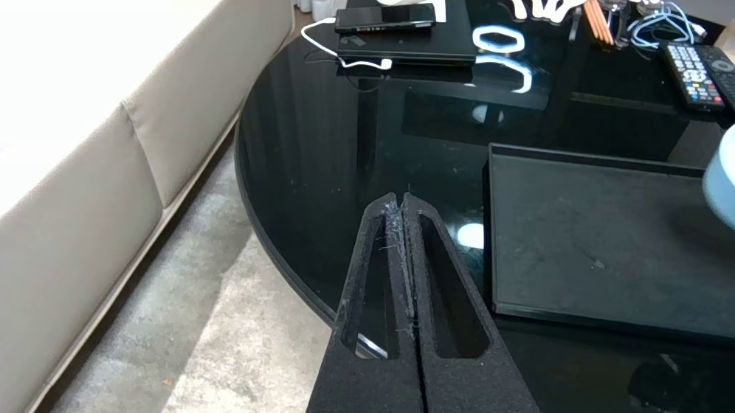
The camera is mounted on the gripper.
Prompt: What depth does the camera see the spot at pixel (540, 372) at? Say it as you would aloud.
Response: sixteen inches

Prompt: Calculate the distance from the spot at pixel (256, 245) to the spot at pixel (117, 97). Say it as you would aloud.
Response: seventeen inches

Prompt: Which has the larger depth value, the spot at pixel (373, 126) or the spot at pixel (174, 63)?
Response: the spot at pixel (174, 63)

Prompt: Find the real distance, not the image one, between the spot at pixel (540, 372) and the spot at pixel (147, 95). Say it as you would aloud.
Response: thirty inches

